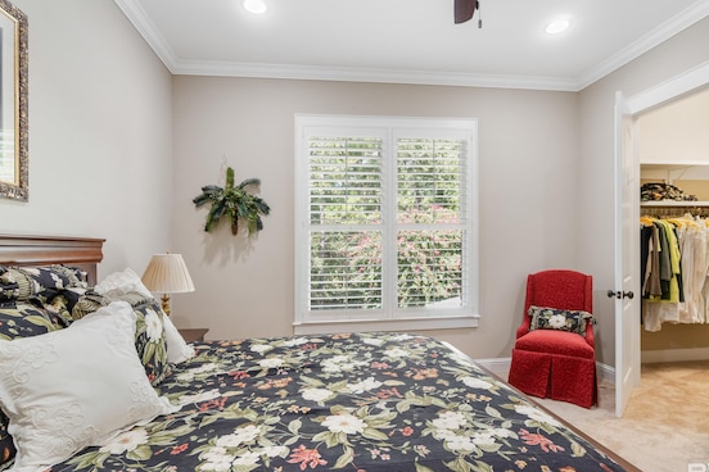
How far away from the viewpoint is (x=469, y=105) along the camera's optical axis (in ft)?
12.2

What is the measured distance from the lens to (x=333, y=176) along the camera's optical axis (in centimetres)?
355

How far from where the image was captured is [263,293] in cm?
348

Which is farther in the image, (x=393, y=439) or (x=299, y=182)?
(x=299, y=182)

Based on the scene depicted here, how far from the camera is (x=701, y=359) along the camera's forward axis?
13.0ft

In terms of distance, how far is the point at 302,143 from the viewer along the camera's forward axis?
11.6ft

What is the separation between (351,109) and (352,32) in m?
0.75

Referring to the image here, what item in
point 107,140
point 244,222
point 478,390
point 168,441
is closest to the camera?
point 168,441

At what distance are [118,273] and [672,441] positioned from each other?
349 centimetres

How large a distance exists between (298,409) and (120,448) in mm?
506

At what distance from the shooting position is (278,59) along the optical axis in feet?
11.0

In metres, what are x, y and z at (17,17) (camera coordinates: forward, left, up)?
(1.60, 1.36, 0.89)

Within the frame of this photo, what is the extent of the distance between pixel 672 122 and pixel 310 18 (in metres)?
3.75

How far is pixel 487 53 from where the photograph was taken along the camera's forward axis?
3248mm

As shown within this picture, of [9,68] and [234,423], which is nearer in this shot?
[234,423]

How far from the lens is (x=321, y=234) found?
3546mm

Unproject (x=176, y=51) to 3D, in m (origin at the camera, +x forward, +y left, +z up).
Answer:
(3.24, 1.47, 1.53)

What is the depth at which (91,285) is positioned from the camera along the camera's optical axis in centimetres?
204

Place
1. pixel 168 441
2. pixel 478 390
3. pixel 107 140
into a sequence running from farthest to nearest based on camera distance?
1. pixel 107 140
2. pixel 478 390
3. pixel 168 441

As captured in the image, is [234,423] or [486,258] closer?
[234,423]

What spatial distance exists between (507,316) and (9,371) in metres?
3.65

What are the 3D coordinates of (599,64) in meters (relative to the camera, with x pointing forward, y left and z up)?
(3.44, -2.21, 1.54)

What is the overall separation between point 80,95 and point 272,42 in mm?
1520
